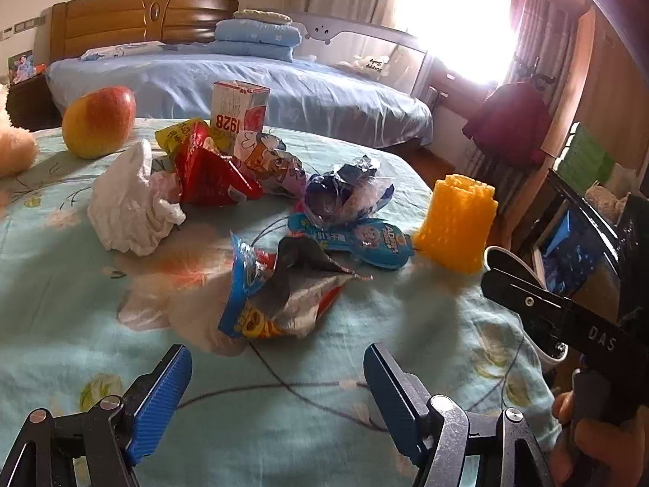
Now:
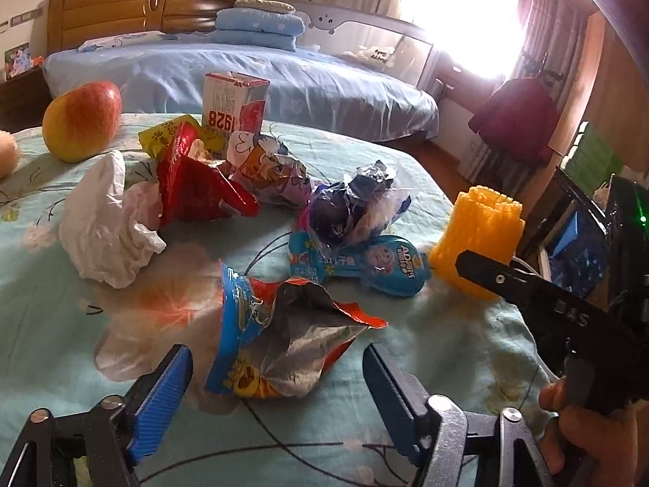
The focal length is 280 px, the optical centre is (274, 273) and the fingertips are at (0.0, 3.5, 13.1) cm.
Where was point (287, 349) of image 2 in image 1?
[288, 301]
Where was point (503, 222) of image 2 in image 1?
[476, 202]
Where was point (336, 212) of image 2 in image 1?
[326, 193]
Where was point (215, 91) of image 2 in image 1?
[222, 96]
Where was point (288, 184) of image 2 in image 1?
[287, 175]
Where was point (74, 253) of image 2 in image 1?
[103, 225]
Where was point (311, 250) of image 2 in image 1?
[307, 227]
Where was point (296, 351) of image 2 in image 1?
[295, 302]
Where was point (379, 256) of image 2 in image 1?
[366, 233]
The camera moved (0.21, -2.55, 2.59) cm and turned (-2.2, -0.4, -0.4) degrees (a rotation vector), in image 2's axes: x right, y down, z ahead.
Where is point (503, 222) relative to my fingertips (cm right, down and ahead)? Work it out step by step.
Same point in image 1: (476, 202)
Lens distortion: too large to triangulate
Depth by eye ≈ 13.6 cm
Right of the camera ≈ 15.1 cm
Down from the camera ≈ -3.4 cm
From the fingertips = (right, down, depth) - fingertips = (15.1, -3.4, 13.6) - (0.0, 3.5, 13.1) = (15.1, -6.9, 0.5) cm
Is that point where the fingertips would close? no
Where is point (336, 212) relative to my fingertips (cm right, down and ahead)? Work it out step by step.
Same point in image 1: (326, 193)
Lens distortion: small
Corrected for the turn = (326, 193) rotated by (2.2, 0.4, 0.4) degrees = (329, 181)
Disparity in y = 181 - 212 = -31 px
Pixels from centre = 181 - 273 = -92 px
Depth = (focal length * move down - pixels from centre * move ahead) / disparity = (280 * (-2.55) - (-92) * 2.59) / (-31) = (-714 - (-238.28)) / (-31) = -475.72 / (-31) = 15.3 cm
Right of the camera ≈ 3.5 cm
Down from the camera ≈ -3.5 cm
From the fingertips = (right, down, depth) - fingertips = (3.5, -3.5, 15.3) - (0.0, 3.5, 13.1) = (3.5, -7.0, 2.2) cm
Is that point where the fingertips would close? no
